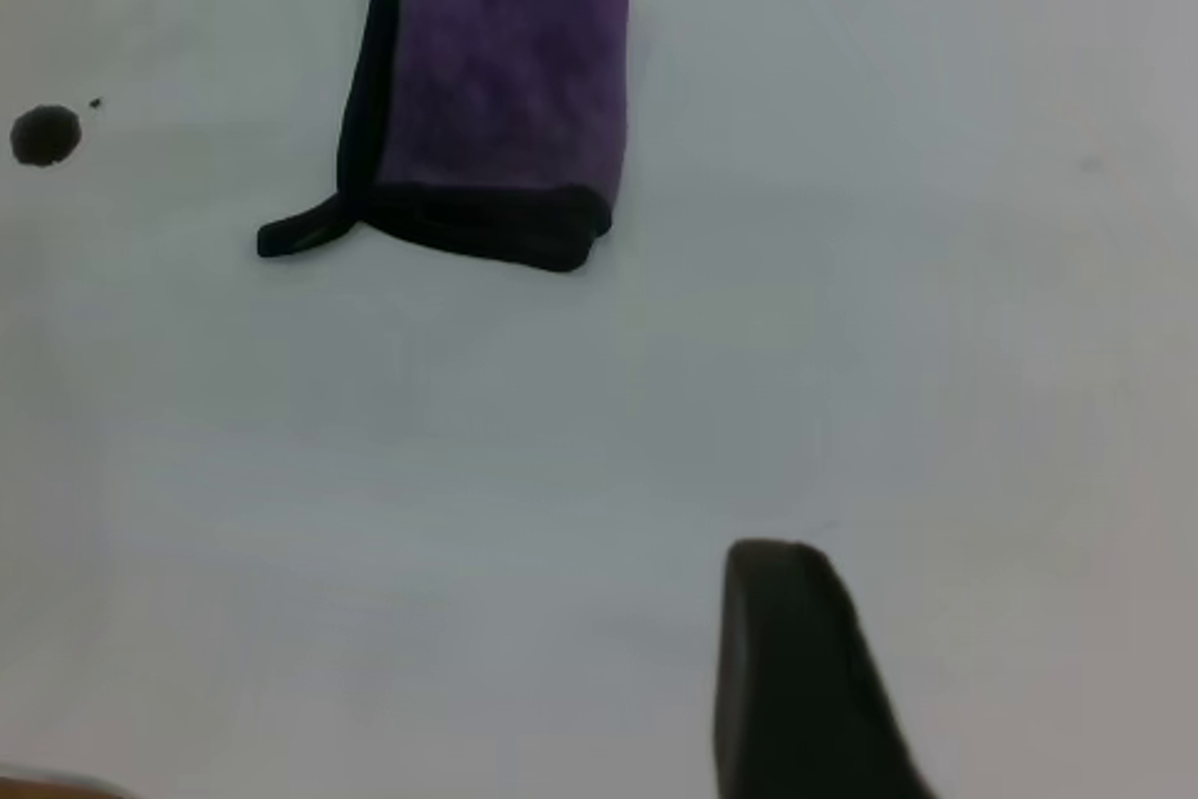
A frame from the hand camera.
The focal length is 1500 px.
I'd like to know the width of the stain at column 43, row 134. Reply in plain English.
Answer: Just about 26 millimeters.
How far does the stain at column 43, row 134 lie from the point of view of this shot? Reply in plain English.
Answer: 574 millimeters.
